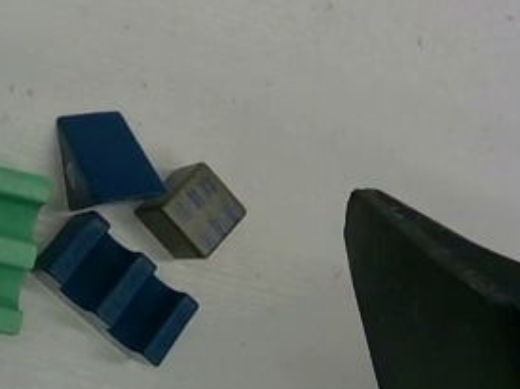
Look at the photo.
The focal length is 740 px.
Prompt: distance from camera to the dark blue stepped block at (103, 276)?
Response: 0.295 m

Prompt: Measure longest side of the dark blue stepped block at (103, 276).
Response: 0.063 m

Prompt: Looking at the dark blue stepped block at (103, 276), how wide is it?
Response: 0.029 m

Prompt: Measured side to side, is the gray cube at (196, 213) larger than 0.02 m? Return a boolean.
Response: true

